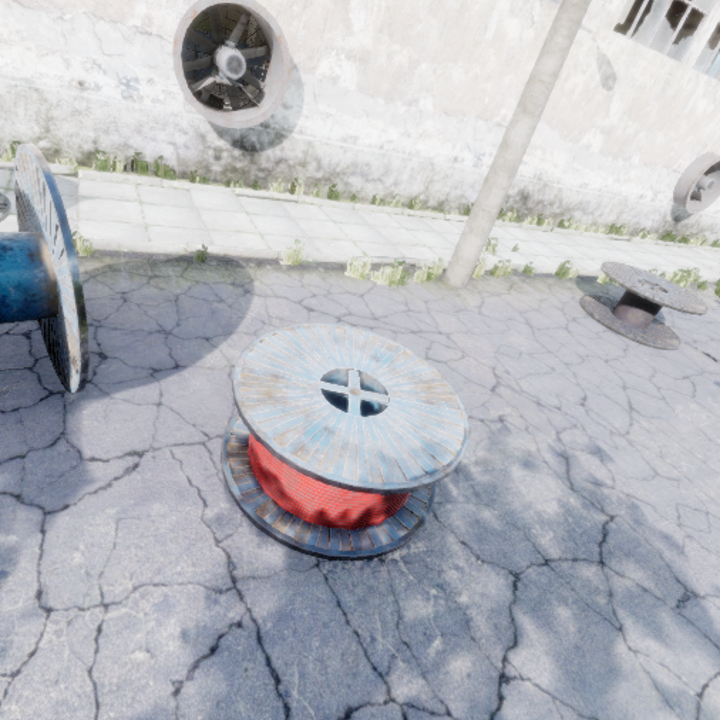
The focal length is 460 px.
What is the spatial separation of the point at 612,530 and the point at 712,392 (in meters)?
5.08

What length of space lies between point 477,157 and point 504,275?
4.65 meters

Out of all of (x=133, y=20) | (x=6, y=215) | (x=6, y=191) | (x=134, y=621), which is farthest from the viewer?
(x=133, y=20)

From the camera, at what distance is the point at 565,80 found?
12.5 m

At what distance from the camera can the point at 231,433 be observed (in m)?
4.31

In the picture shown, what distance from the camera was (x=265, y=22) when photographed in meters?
8.24

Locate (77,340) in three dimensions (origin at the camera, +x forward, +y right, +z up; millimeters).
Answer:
(3300, -2108, 149)

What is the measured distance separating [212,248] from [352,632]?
19.2 ft

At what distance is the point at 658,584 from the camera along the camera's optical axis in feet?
14.4

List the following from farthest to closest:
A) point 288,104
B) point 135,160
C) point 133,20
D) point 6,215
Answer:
point 288,104
point 135,160
point 133,20
point 6,215

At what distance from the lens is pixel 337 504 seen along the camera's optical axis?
142 inches

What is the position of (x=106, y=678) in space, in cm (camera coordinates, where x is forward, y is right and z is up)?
(265, -147, -183)

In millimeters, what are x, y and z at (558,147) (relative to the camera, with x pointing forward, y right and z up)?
(13869, 6017, 6511)

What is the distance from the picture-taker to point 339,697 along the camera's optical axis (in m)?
2.93

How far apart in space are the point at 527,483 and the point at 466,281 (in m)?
4.89

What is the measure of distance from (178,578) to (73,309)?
2077 mm

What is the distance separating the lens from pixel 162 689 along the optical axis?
2.69 metres

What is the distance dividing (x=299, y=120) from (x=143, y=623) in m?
10.1

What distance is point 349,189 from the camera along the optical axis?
11692mm

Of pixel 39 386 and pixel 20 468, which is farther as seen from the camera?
pixel 39 386

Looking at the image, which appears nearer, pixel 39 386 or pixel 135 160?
pixel 39 386

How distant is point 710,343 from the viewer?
10.3m

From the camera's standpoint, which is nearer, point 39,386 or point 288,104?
point 39,386
